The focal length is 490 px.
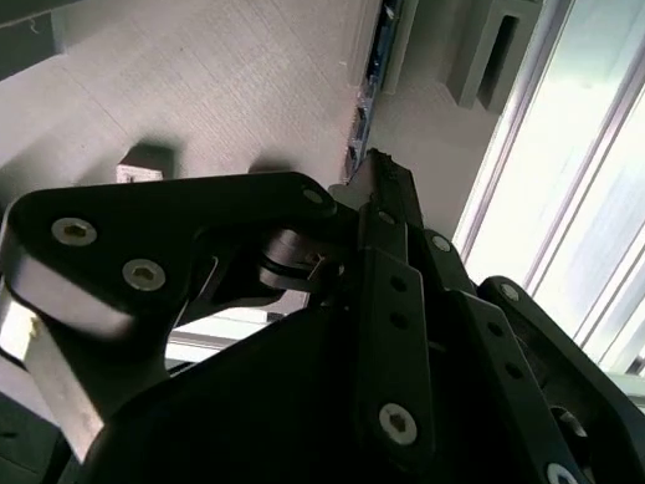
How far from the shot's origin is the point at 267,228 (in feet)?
0.35

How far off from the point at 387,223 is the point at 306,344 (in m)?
0.05

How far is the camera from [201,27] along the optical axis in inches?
6.57

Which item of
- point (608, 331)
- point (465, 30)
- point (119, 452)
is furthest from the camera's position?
point (608, 331)

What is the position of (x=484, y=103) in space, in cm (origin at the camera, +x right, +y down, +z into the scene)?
(5.3, -4.6, 15.8)

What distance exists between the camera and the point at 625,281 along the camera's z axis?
0.23 m

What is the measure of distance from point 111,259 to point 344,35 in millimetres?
122

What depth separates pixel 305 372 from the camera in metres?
0.08

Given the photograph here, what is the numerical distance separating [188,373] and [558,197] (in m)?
0.18

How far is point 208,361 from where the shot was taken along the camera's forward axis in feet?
0.24

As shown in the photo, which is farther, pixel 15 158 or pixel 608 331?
pixel 608 331

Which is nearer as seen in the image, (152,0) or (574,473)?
(574,473)

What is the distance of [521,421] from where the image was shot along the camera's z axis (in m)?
0.07

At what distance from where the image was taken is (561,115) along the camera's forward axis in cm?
18.3

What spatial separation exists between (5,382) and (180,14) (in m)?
0.13

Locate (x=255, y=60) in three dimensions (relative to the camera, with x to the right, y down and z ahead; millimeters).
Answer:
(-24, -64, 173)

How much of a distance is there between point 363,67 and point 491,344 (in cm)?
9.4

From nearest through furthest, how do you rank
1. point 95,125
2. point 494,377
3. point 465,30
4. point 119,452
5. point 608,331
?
point 119,452 < point 494,377 < point 465,30 < point 95,125 < point 608,331

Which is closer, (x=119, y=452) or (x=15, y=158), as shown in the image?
(x=119, y=452)

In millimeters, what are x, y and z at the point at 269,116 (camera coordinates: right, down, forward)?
(-20, -47, 185)

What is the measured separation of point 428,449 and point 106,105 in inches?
6.75

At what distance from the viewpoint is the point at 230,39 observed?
0.17 m

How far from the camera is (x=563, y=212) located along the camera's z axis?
0.682 ft
